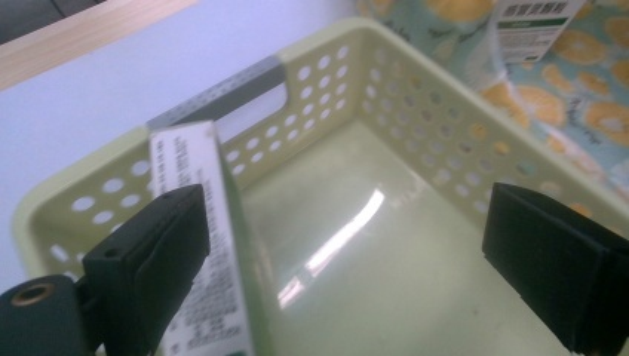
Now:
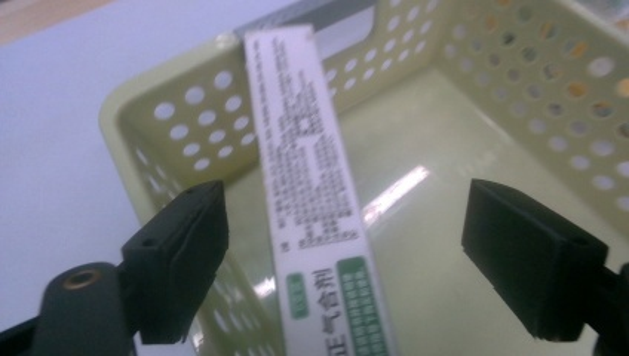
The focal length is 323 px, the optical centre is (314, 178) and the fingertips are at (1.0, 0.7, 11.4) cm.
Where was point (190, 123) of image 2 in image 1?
[112, 208]
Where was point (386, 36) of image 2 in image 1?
[302, 102]
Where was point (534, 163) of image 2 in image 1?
[448, 206]
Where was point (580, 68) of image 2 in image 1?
[464, 131]
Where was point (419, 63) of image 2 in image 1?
[342, 117]
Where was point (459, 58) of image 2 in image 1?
[375, 113]
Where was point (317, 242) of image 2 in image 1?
[204, 341]
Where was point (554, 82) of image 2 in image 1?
[448, 140]
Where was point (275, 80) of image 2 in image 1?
[175, 180]
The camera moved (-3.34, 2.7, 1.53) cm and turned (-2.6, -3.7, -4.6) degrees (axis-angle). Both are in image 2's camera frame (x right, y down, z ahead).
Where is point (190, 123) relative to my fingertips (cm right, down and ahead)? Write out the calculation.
Match in image 1: (112, 208)
Lens distortion: small
Corrected for the turn = (112, 208) rotated by (2.6, 3.7, 4.6) degrees = (139, 178)
Shift in y = 178 - 123 = 55 px
Pixels from centre = 178 - 178 = 0 px
Depth = (focal length × move down - pixels from centre × move ahead) / shift = (323 × 2.7 - 0 × 1.53) / 55 = (872.1 - 0) / 55 = 872.1 / 55 = 15.9 cm
Right of the camera = (x - centre x) × depth / focal length = (190 - 314) × 15.9 / 323 = -6.1 cm
Down from the camera = (y - centre y) × depth / focal length = (123 - 178) × 15.9 / 323 = -2.7 cm
From the fingertips = (right, down, depth) - fingertips = (-6.1, -2.7, 15.9) - (1.0, 0.7, 11.4) = (-7.1, -3.4, 4.5) cm
Between the fingers? no
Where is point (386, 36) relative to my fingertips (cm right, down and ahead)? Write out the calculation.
Match in image 1: (302, 102)
Lens distortion: small
Corrected for the turn = (302, 102) rotated by (2.6, 3.7, 4.6) degrees = (330, 86)
Shift in x = 330 - 386 = -56 px
Pixels from centre = 330 - 314 = 16 px
Depth = (focal length × move right - pixels from centre × move ahead) / shift = (323 × (-3.34) - 16 × 1.53) / (-56) = (-1078.82 - 24.48) / (-56) = -1103.3 / (-56) = 19.7 cm
Right of the camera = (x - centre x) × depth / focal length = (386 - 314) × 19.7 / 323 = 4.4 cm
Down from the camera = (y - centre y) × depth / focal length = (36 - 178) × 19.7 / 323 = -8.7 cm
From the fingertips = (right, down, depth) - fingertips = (4.4, -8.7, 19.7) - (1.0, 0.7, 11.4) = (3.4, -9.4, 8.3) cm
Between the fingers? no
